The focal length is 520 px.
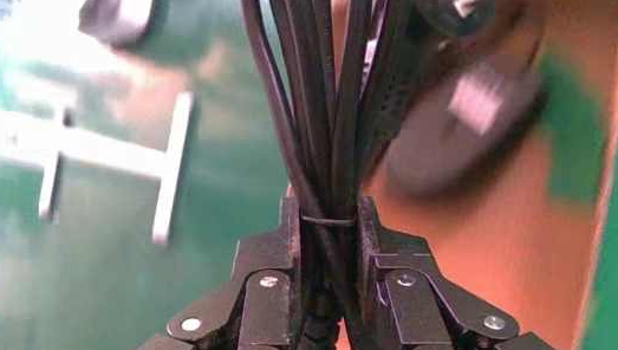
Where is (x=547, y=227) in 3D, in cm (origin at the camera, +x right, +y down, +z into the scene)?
(14.2, 3.2, 30.7)

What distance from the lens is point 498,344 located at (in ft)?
0.322

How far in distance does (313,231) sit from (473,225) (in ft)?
0.704

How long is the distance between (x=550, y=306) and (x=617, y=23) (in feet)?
0.557

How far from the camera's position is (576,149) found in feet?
1.006

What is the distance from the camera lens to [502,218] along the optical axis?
323mm

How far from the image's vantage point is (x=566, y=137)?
31.1cm

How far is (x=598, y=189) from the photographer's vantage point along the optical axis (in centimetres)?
29.5

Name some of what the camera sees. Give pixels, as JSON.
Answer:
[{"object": "power cord", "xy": [326, 76]}]

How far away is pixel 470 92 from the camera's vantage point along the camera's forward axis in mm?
350

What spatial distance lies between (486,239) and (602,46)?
13.2 centimetres

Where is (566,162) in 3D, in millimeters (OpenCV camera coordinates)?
(153, -7, 308)

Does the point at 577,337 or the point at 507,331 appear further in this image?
the point at 577,337

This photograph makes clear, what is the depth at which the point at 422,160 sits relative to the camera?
1.188 feet

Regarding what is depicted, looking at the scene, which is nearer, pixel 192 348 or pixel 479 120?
pixel 192 348

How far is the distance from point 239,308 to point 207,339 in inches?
0.51

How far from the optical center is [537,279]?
0.997 ft

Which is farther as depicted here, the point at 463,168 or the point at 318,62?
the point at 463,168
